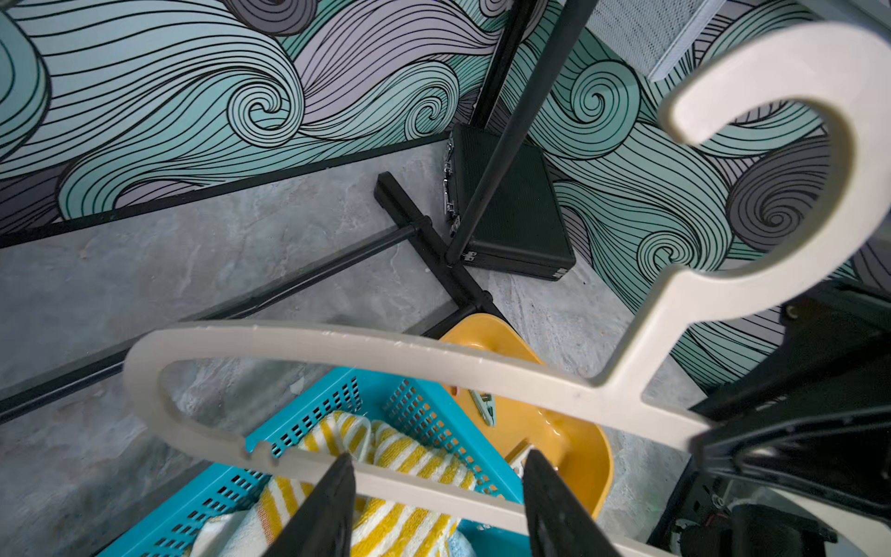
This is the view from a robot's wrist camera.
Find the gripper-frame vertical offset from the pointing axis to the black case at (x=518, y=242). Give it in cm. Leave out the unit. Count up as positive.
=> -9
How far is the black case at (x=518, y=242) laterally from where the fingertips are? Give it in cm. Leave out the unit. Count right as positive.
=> 13
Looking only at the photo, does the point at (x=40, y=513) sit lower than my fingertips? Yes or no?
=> Yes.
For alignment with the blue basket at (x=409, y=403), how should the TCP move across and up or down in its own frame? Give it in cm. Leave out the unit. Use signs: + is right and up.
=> (-3, -17)
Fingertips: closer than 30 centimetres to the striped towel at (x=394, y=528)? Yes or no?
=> Yes.
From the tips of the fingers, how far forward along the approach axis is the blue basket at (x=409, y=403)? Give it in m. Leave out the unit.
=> 0.18
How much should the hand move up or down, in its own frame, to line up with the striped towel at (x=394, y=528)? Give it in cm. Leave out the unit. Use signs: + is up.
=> -16
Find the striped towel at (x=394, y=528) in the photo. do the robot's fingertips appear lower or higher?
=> Higher.
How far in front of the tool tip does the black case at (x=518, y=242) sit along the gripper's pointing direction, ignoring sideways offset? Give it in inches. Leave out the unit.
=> 17
